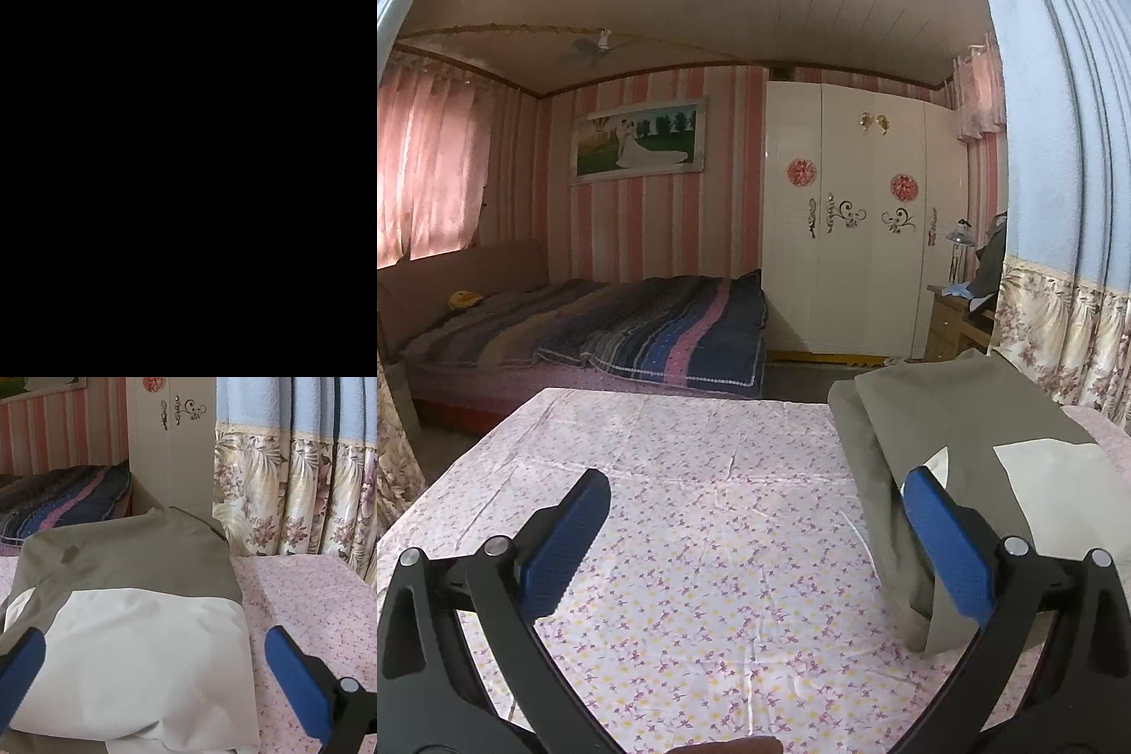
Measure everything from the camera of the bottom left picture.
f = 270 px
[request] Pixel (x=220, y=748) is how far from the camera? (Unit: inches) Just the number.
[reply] 6.2
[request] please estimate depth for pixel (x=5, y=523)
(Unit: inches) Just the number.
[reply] 48.5
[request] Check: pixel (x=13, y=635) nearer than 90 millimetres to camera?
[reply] Nope
